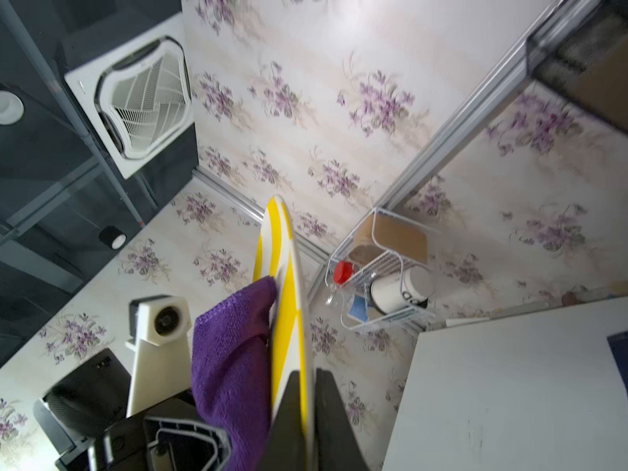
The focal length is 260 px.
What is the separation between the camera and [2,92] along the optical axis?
1138 millimetres

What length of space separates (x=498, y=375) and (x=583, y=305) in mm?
199

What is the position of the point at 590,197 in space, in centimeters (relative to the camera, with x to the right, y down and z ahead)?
(43.0, -5.6, 42.3)

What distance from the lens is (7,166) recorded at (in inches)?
77.99

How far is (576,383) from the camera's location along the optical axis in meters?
0.439

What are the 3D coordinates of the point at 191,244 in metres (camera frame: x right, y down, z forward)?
(-0.395, 0.027, 0.839)

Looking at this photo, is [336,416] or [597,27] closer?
[336,416]

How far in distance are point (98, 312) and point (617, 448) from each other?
103.7 cm

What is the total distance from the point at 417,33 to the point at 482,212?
33.2 cm

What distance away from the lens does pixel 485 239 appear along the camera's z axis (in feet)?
1.887

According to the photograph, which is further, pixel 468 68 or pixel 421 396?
pixel 421 396

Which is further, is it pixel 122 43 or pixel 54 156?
pixel 54 156

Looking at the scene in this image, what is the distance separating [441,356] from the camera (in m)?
0.753

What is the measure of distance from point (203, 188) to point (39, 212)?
6.895 feet

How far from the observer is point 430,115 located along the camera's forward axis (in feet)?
1.501

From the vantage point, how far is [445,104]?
433 mm

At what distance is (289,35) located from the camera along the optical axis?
0.470 m

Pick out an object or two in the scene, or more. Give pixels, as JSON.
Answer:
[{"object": "plate", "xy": [287, 305]}]
